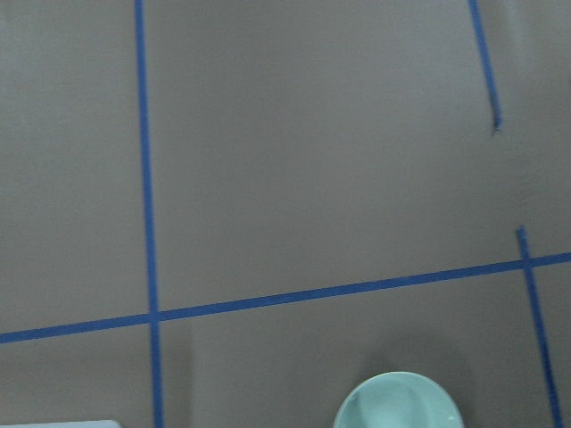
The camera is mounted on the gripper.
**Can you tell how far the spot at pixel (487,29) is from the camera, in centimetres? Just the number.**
46.8

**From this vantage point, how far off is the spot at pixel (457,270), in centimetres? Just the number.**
42.9

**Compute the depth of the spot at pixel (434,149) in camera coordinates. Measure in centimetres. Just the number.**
44.9

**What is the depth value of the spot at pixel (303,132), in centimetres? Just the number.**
45.3

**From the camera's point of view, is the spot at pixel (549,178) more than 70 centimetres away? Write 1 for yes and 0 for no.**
0

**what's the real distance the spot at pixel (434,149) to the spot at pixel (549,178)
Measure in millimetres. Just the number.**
125

